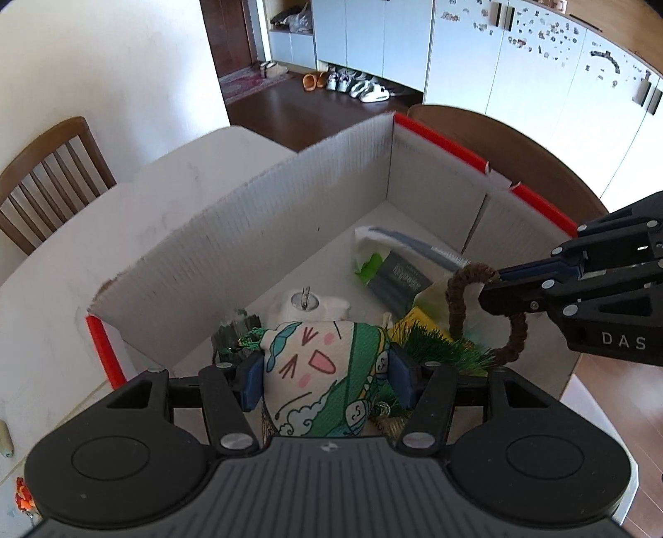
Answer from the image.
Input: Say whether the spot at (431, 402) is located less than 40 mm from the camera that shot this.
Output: no
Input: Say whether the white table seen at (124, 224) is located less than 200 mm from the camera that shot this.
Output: no
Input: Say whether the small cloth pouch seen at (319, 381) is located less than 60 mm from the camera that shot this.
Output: no
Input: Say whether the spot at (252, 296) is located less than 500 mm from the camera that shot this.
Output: yes
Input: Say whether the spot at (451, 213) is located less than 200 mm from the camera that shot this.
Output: no
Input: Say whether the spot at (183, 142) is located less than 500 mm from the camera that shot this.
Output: no
